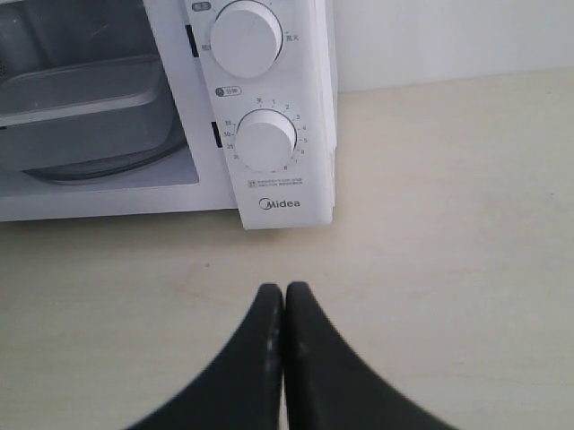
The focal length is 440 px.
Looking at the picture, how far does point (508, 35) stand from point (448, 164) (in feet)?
0.786

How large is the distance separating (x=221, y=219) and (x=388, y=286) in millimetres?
189

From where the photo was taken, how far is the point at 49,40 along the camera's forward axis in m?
0.536

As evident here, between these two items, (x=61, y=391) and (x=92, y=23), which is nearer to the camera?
(x=61, y=391)

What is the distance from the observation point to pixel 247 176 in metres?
0.367

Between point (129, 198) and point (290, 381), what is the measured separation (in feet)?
1.271

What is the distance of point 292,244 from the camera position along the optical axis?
1.344ft

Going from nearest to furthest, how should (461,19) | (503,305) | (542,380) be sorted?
(542,380) < (503,305) < (461,19)

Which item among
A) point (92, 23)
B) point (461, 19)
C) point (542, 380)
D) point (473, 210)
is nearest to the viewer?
point (542, 380)

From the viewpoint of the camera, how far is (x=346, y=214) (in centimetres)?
43.1

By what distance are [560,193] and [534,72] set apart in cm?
28.1

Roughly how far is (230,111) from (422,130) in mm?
292

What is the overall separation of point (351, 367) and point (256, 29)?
239mm

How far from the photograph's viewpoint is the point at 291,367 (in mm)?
93

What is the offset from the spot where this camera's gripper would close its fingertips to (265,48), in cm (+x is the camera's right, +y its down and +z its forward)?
(-1.3, -12.6, 16.0)

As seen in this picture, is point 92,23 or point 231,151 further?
point 92,23

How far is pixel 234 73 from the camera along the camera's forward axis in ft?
0.963

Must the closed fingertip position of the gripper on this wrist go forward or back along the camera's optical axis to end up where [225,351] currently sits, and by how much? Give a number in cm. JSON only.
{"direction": "back", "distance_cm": 3.8}

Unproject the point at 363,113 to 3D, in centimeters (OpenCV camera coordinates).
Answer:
(10.6, -11.4, 59.9)

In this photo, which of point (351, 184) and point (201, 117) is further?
point (351, 184)

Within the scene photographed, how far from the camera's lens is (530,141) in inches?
18.76

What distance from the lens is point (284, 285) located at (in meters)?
0.370

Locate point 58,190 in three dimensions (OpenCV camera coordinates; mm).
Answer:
(-231, -7, 453)

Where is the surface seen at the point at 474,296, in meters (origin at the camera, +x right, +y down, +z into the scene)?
(0.140, 0.074, 0.330)

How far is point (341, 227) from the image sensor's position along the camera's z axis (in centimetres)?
41.8

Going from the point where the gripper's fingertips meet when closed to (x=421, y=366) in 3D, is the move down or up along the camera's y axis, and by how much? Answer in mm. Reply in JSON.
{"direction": "down", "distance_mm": 80}

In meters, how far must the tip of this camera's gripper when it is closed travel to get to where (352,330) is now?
0.220
